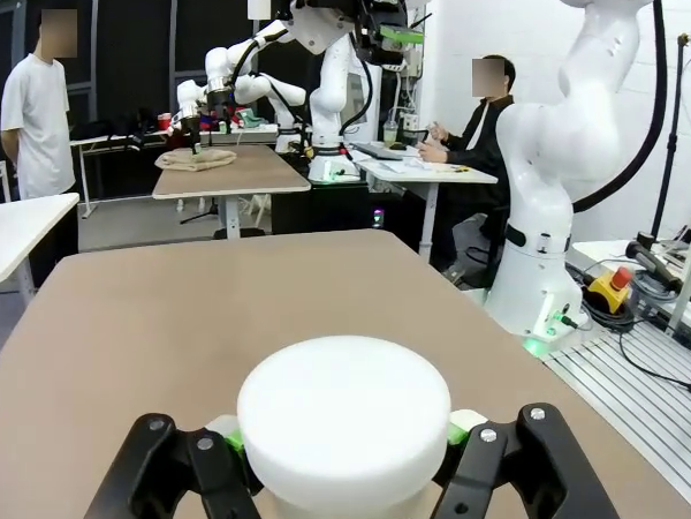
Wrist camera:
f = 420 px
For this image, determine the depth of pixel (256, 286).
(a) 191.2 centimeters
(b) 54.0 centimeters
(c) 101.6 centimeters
b
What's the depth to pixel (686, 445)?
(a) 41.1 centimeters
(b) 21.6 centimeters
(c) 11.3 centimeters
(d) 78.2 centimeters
a
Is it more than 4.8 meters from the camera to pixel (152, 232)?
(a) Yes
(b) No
b
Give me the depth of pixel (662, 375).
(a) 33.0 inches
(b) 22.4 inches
b
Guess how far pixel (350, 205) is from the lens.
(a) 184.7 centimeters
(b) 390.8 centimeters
a
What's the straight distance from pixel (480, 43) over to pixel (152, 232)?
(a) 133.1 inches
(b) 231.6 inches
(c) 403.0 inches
a
